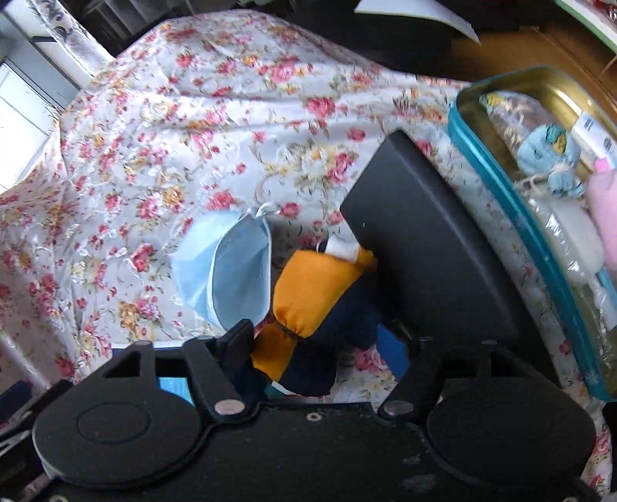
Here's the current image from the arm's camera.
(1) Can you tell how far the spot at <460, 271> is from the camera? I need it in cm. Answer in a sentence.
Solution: Measured from the camera, the spot at <460, 271> is 11.7 cm away.
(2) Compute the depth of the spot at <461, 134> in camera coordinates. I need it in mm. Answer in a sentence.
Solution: The spot at <461, 134> has a depth from the camera of 180 mm.
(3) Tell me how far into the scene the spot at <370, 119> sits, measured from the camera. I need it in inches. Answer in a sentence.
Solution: Along the camera's viewing axis, the spot at <370, 119> is 8.0 in out.
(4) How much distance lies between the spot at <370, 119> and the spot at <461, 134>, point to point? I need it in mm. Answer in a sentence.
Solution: The straight-line distance between the spot at <370, 119> and the spot at <461, 134> is 71 mm.
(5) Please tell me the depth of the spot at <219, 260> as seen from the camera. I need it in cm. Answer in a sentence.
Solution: Along the camera's viewing axis, the spot at <219, 260> is 14.9 cm out.
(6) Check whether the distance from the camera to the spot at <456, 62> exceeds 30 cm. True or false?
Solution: true
